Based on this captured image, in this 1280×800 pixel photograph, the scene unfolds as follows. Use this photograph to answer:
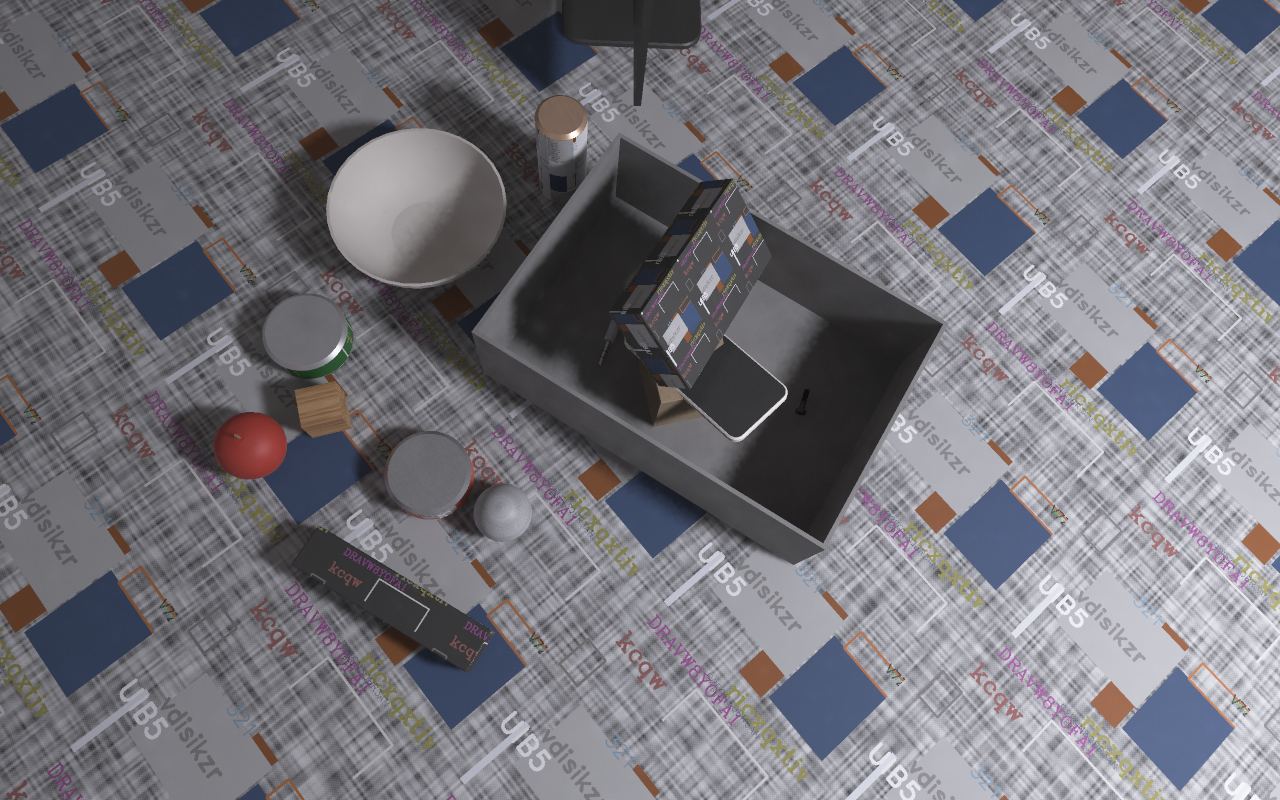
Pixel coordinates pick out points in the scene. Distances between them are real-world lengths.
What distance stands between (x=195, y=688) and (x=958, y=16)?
3.791 ft

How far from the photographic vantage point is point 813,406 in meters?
0.95

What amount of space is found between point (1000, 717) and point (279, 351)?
80.8cm

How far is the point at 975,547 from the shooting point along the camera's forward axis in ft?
3.02

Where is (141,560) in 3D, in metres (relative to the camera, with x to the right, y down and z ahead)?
(-0.485, 0.156, 0.859)

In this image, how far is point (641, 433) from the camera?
0.81 metres

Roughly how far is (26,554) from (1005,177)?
112.9 centimetres

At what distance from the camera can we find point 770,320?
38.45 inches

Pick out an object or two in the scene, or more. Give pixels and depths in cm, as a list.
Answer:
- plug (608, 341): 94.7 cm
- can (308, 336): 90.1 cm

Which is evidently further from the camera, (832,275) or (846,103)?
(846,103)

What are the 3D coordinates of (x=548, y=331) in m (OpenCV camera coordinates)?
(-0.099, -0.074, 0.955)

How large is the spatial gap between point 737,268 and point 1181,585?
577 mm

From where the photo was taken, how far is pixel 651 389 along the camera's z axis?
0.89 m

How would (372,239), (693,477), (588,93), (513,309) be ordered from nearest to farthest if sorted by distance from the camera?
(693,477)
(513,309)
(372,239)
(588,93)

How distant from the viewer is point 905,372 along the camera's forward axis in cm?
90.8

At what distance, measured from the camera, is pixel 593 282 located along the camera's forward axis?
975mm

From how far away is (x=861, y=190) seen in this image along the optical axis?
40.81 inches

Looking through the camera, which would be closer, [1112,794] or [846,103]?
[1112,794]
